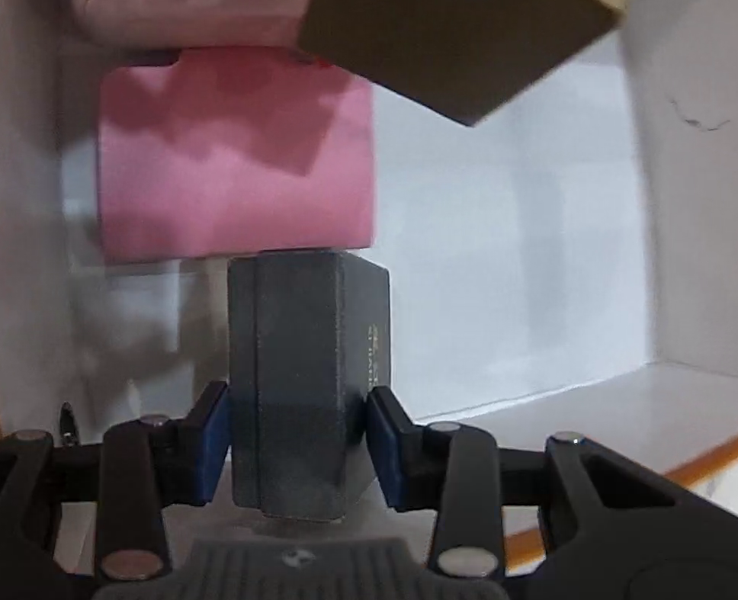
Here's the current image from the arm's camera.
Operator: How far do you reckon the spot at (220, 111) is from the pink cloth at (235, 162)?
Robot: 0.020 m
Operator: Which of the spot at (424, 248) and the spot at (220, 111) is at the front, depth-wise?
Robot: the spot at (220, 111)
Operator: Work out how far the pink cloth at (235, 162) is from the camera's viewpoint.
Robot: 0.199 m
